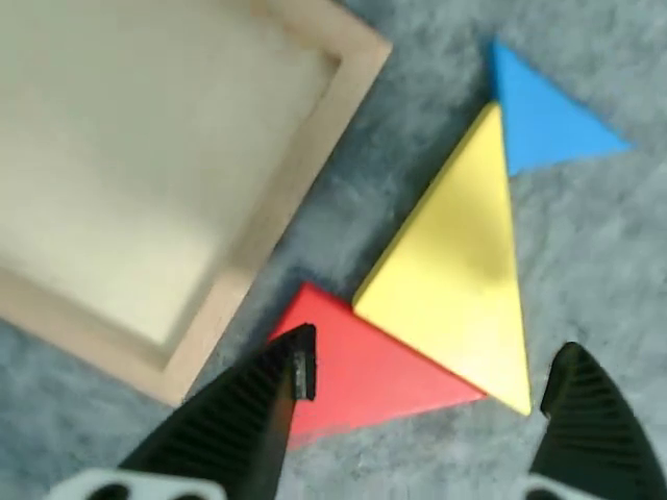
Estimate depth: the red triangle at (360, 380). (in cm) Digits only.
Answer: 14.4
Quick one: depth of the yellow triangle at (459, 282)? (in cm) Digits only.
Answer: 13.6
Compare the light blue triangle at (537, 116) with the spot at pixel (29, 475): which one is closer to the camera?
Answer: light blue triangle at (537, 116)
